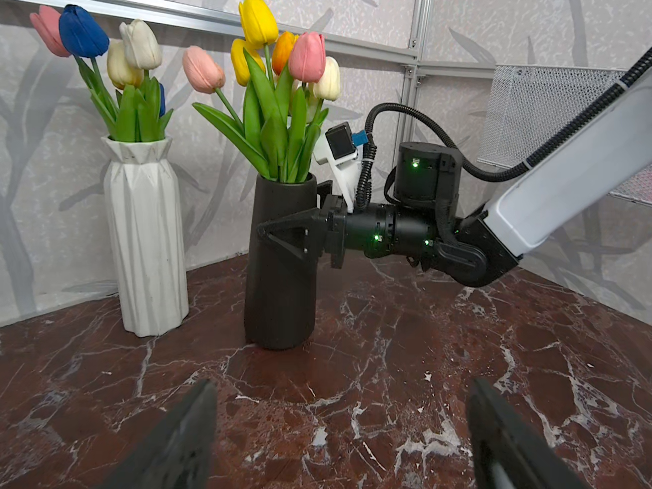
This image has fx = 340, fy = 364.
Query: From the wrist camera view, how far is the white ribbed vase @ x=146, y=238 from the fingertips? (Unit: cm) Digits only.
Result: 38.7
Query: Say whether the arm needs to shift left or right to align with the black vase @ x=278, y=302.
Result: left
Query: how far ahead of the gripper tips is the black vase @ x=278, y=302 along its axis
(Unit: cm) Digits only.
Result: 26.6
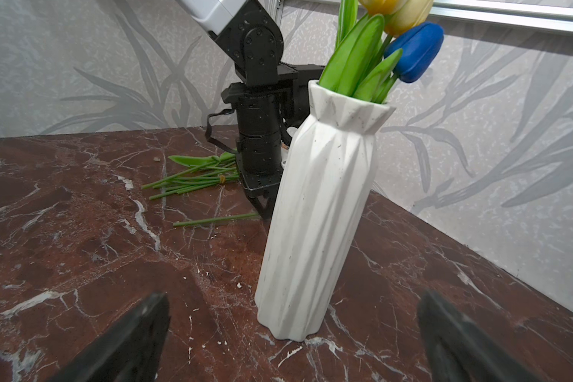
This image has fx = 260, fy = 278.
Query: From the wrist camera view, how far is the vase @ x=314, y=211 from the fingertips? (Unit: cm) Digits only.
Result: 11.9
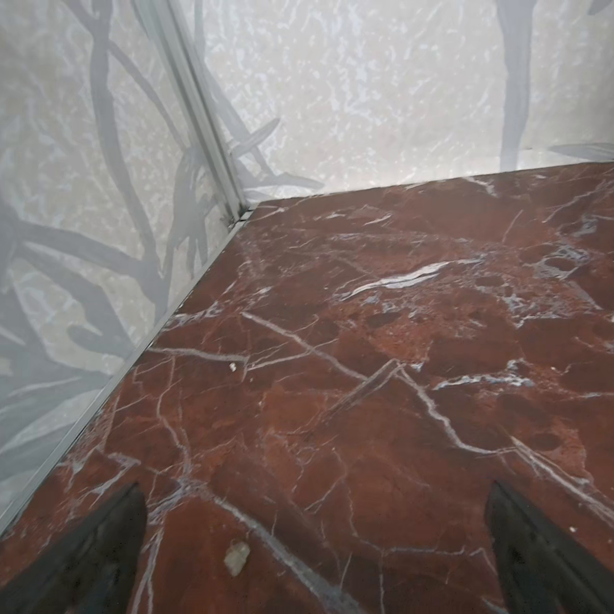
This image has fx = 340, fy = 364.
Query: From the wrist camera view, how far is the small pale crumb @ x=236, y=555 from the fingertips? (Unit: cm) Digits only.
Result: 10.7
